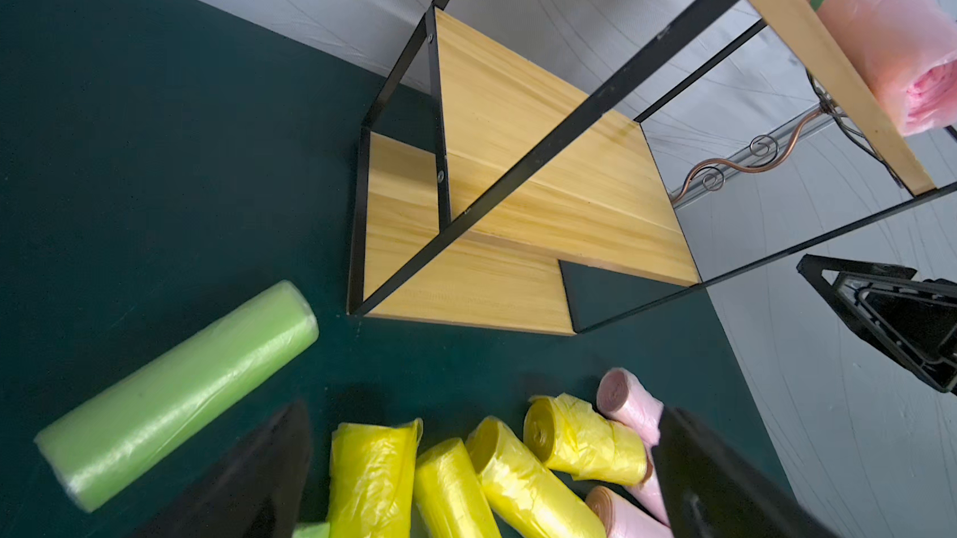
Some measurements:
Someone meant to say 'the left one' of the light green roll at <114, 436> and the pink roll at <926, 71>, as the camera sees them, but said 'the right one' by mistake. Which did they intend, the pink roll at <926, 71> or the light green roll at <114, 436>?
the light green roll
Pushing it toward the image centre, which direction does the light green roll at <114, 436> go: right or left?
right
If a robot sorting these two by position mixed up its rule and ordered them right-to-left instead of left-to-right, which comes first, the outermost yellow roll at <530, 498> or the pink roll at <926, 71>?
the pink roll
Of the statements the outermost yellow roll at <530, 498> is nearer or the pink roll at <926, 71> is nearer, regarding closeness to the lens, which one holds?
the pink roll is nearer
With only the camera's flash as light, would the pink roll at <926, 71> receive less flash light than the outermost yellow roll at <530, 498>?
no
